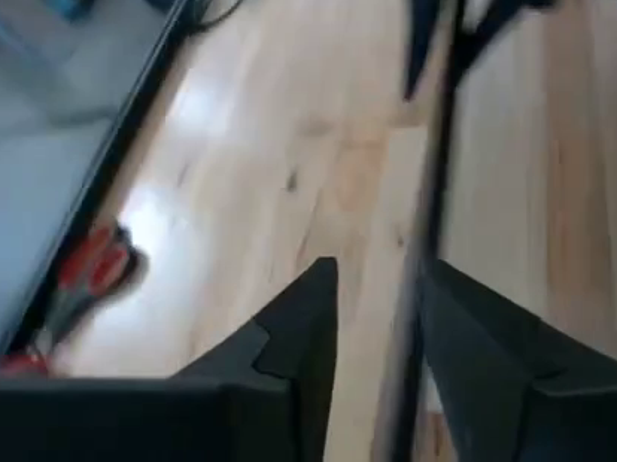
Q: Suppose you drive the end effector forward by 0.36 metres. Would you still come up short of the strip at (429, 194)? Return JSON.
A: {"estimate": false}
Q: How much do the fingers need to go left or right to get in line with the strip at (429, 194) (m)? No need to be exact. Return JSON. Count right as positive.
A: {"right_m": 0.05}
